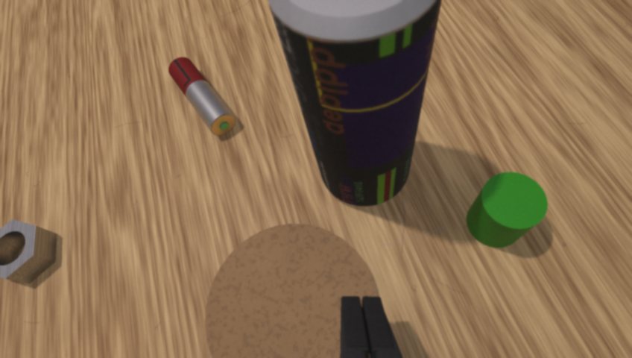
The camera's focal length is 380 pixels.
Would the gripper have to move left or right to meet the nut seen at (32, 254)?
left
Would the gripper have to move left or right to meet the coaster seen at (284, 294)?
left
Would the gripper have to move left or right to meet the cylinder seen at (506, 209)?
right
